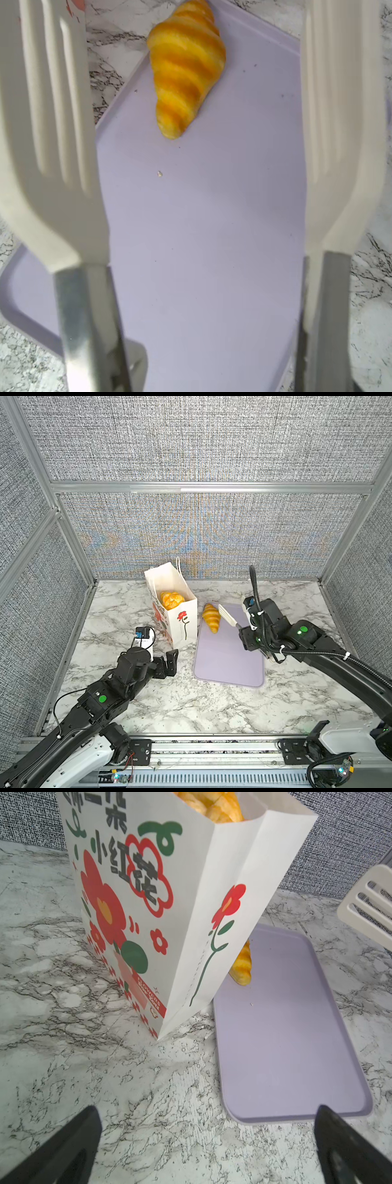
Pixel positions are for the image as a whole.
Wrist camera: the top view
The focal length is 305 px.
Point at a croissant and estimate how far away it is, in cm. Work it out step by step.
Location: (187, 67)
Edges: (180, 3), (195, 117)
Size in the image = sqrt((195 - 180)**2 + (117 - 3)**2) = 115 px
True size ~ 11.4 cm
Distance from the camera = focal length * true size / size in the image = 305 * 11.4 / 115 = 30.2 cm
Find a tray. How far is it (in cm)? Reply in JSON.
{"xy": [201, 260], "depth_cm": 29.9}
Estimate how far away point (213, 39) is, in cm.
30.6
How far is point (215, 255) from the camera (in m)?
0.300
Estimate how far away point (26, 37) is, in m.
0.075
